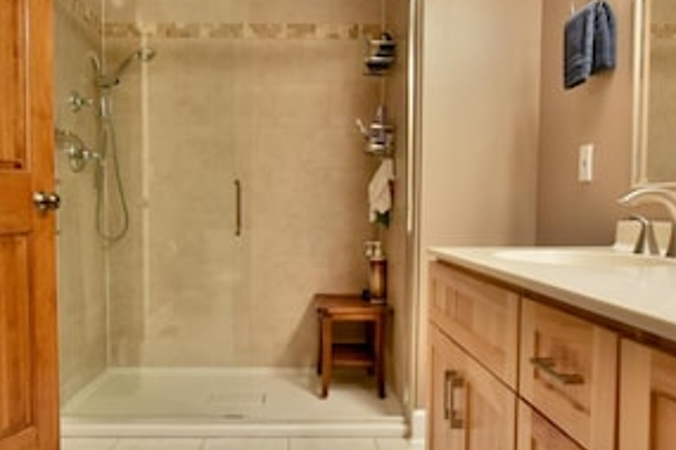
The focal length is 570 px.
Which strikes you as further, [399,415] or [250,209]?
[250,209]

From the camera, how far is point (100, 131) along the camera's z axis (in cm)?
281

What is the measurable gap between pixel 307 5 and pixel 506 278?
8.01ft

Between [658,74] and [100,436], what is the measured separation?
92.5 inches

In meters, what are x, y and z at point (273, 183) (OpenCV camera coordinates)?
(-0.36, -0.22, 3.15)

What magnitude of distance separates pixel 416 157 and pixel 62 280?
1645 mm

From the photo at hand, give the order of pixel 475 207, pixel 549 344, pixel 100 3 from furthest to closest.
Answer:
pixel 100 3
pixel 475 207
pixel 549 344

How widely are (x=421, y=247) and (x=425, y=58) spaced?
29.2 inches

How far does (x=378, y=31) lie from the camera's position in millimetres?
3049

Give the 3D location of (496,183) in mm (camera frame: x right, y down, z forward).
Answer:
(620, -158, 2301)

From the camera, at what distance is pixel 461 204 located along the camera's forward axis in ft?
7.52

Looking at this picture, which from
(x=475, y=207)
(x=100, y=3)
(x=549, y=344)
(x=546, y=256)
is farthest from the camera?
(x=100, y=3)

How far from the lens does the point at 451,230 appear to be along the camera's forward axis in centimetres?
229

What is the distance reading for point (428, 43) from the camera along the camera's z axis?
2.27 metres

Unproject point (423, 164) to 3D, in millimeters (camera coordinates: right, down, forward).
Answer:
(328, -231, 2272)

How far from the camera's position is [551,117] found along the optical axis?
7.16 feet

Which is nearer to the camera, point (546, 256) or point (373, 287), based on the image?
point (546, 256)

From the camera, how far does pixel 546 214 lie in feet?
7.26

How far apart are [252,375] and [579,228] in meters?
1.82

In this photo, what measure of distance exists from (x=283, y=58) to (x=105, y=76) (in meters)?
0.93

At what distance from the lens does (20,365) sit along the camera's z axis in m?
1.69

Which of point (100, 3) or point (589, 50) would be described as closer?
point (589, 50)

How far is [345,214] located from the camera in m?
3.21
